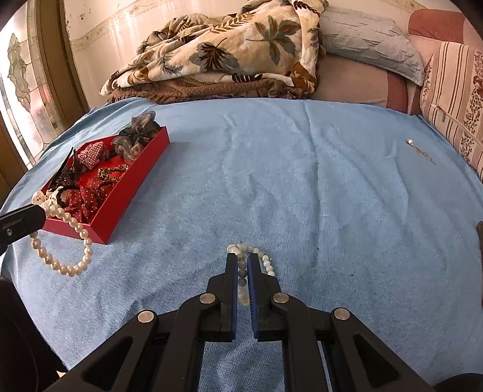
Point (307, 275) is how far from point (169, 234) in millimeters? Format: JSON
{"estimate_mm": 144}
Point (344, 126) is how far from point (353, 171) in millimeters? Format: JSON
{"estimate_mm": 170}
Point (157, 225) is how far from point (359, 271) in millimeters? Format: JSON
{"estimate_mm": 215}
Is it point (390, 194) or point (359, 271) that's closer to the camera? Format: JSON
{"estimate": "point (359, 271)"}
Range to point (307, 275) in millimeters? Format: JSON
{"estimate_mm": 153}
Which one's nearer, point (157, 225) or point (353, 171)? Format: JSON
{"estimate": "point (157, 225)"}
